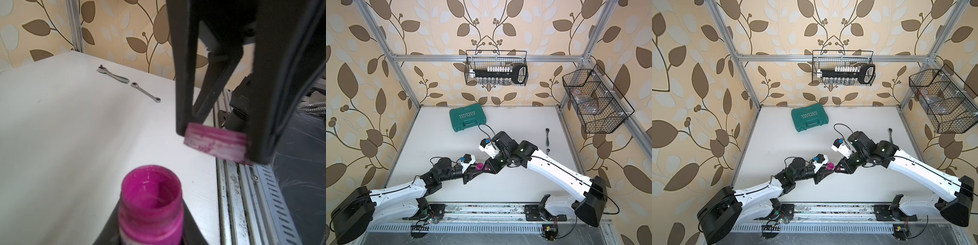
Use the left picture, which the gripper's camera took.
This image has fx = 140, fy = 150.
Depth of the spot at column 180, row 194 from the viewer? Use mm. Roughly 70 mm.
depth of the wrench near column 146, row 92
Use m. 0.476 m.
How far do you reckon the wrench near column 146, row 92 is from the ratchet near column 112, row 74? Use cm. Around 16.1 cm.
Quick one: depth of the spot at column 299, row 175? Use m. Roughly 0.352 m.
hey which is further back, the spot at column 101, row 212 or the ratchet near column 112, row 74 The ratchet near column 112, row 74.
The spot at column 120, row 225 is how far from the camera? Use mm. Its depth is about 60 mm.
